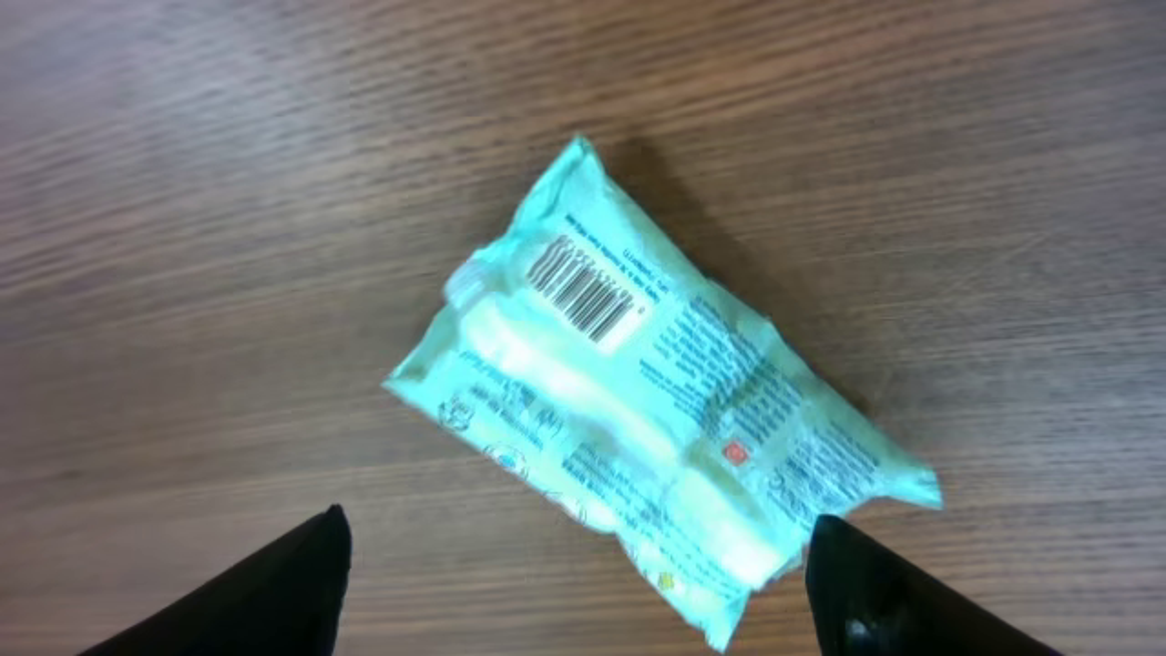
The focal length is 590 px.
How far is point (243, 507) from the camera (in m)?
0.21
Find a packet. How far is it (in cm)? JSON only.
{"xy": [596, 365], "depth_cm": 13.8}
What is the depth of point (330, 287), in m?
0.17
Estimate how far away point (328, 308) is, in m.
0.17
